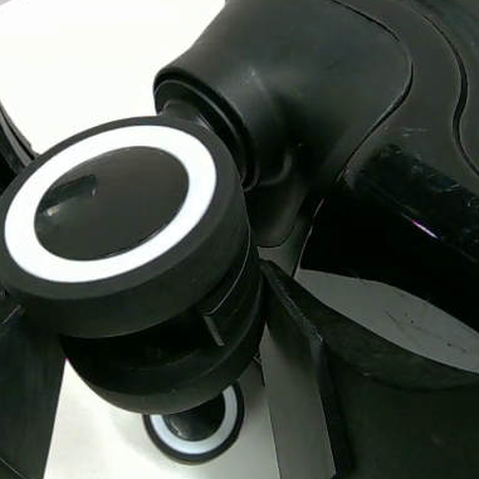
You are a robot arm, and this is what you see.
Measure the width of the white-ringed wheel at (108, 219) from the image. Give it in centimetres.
Best guess: 4.9 cm.
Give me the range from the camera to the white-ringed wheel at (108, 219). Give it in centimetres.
Maybe 10.5 cm.
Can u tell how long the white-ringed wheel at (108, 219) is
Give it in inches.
Roughly 2.9 in.
